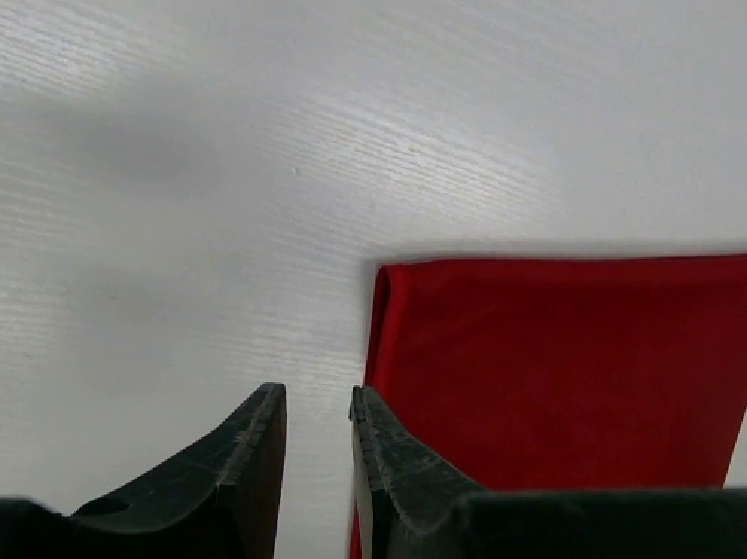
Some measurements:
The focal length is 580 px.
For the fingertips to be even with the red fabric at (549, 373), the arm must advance 90 millimeters.
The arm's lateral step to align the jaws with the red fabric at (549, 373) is 114 millimeters to the right.
